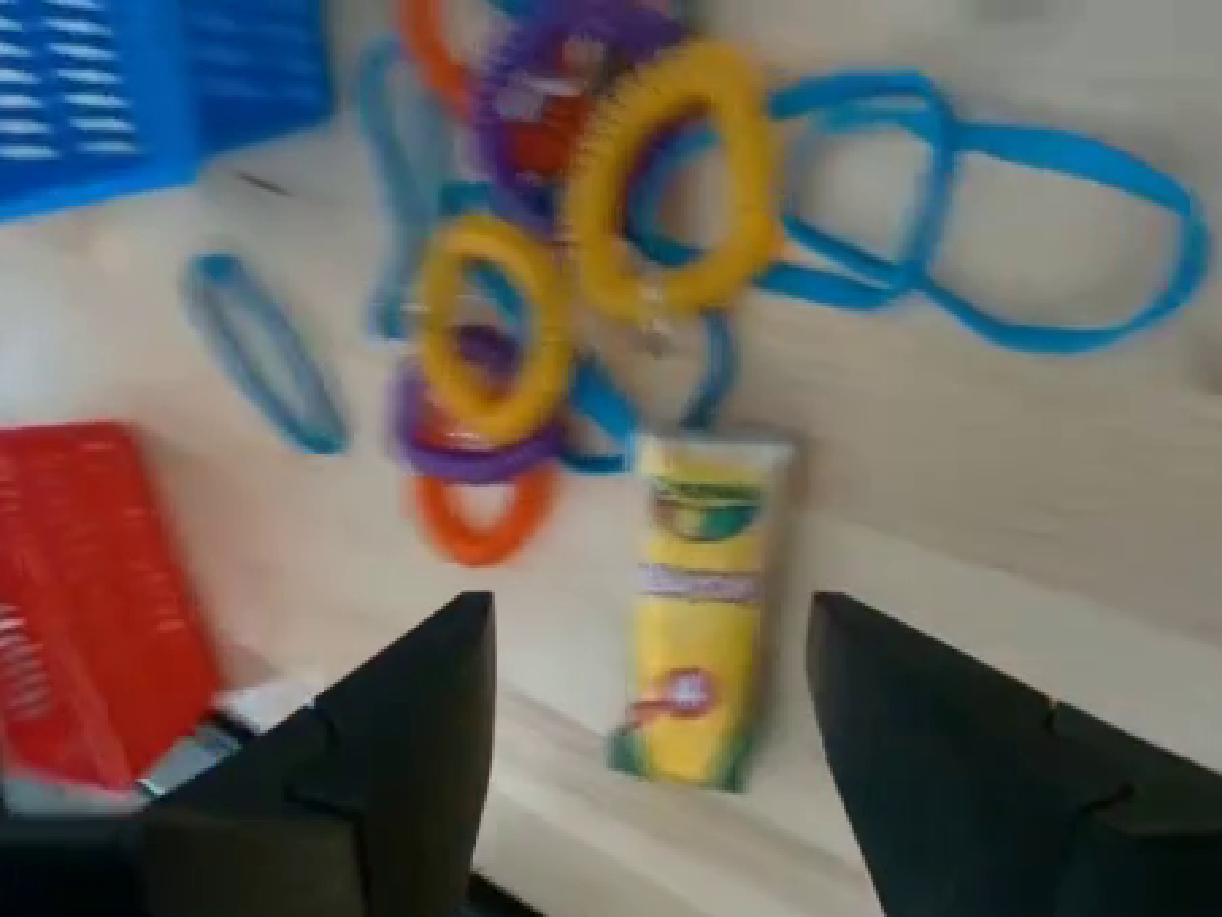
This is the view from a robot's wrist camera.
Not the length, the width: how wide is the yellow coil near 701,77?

Somewhere near 4.5 centimetres.

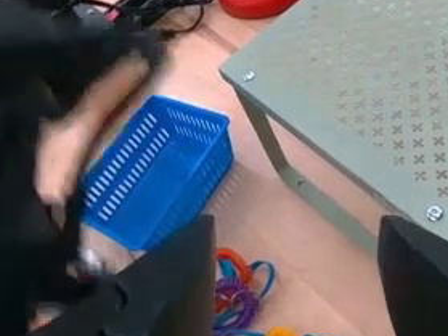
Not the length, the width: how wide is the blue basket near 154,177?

Somewhere near 16.5 centimetres.

